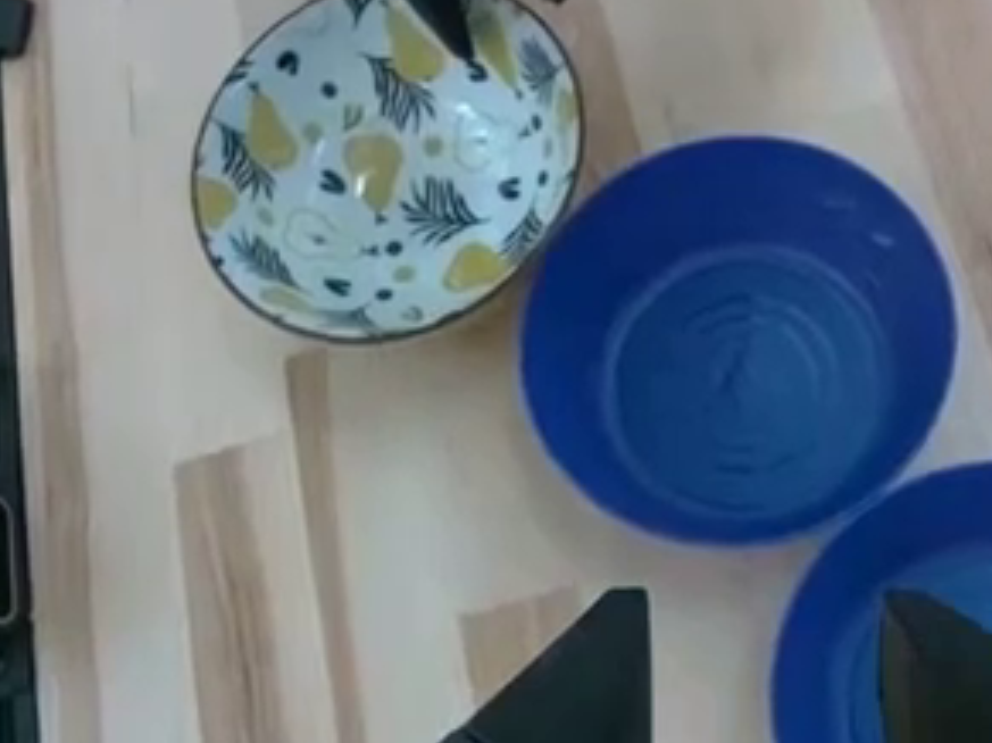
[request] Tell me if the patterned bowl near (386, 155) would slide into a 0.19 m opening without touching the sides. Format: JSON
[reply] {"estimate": true}
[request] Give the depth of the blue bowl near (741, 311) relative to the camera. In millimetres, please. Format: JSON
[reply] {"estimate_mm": 346}
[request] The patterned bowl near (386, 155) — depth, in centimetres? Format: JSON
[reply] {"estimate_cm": 36.9}
